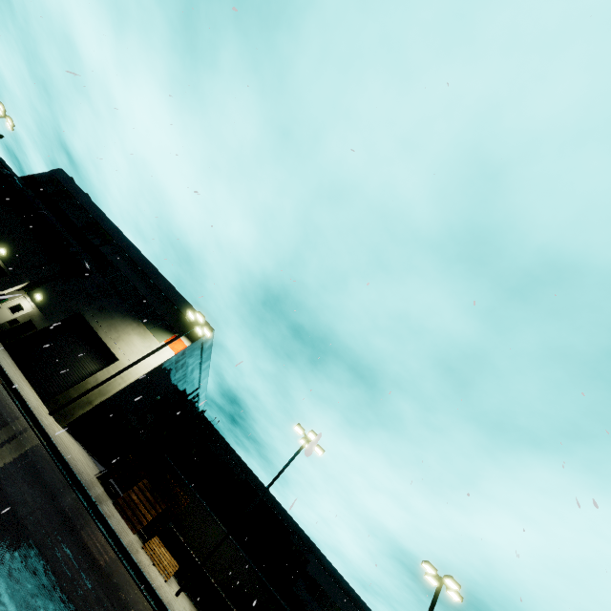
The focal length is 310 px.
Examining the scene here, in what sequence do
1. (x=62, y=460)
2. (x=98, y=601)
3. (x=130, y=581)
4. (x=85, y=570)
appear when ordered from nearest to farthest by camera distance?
(x=98, y=601) < (x=85, y=570) < (x=130, y=581) < (x=62, y=460)

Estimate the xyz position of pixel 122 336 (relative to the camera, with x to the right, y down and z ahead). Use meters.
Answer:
(-13.29, 2.26, 22.20)

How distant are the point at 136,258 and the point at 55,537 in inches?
910

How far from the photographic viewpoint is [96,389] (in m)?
19.6

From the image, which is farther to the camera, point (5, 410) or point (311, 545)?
point (311, 545)

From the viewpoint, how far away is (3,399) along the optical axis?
11.3 meters

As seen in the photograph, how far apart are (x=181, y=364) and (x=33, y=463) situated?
15.8 m

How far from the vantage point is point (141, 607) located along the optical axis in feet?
30.6

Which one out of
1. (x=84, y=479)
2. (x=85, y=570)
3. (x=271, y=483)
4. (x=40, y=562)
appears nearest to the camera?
(x=40, y=562)

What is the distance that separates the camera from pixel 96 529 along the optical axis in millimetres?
10828

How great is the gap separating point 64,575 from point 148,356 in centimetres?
1524

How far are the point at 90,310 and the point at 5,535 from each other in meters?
20.9

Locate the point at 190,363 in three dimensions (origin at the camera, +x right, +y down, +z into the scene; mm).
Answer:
(-9885, 4963, 26250)

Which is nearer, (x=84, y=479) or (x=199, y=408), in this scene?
(x=84, y=479)

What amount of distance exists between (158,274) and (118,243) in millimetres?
4640

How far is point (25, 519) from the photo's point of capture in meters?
6.16

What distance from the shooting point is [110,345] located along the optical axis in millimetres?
21594

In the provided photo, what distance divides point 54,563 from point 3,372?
1120 cm

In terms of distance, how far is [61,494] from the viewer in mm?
9797

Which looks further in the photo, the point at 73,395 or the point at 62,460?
the point at 73,395

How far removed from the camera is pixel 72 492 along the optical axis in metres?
11.2

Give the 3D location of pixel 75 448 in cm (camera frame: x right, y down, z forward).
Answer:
(-1311, 815, 1744)

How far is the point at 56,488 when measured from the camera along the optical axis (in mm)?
9750
